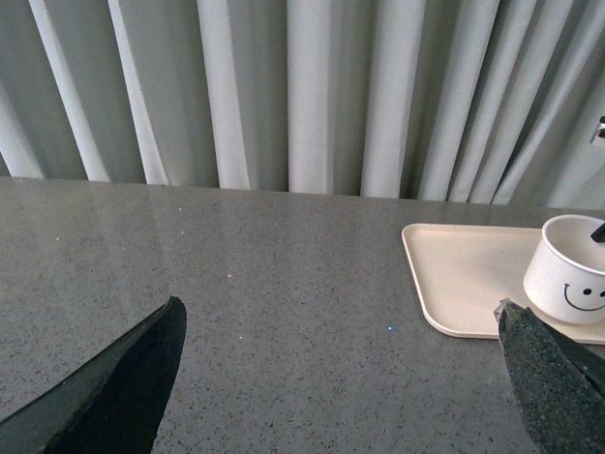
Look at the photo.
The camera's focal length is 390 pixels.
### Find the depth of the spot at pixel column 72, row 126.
The picture puts the spot at pixel column 72, row 126 at a depth of 0.662 m.

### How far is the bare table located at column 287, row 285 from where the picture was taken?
The bare table located at column 287, row 285 has a depth from the camera of 0.476 m.

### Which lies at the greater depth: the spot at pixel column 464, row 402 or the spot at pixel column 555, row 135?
Looking at the spot at pixel column 464, row 402 and the spot at pixel column 555, row 135, the one further back is the spot at pixel column 555, row 135.

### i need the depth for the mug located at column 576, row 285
The mug located at column 576, row 285 sits 0.376 m from the camera.

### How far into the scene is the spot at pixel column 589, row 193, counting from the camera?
Seen from the camera, the spot at pixel column 589, row 193 lies at a depth of 0.654 m.

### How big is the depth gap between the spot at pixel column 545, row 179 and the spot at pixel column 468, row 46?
The depth gap between the spot at pixel column 468, row 46 and the farther spot at pixel column 545, row 179 is 0.137 m.

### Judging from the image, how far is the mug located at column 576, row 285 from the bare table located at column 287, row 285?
The Euclidean distance from the mug located at column 576, row 285 to the bare table located at column 287, row 285 measures 0.307 m.

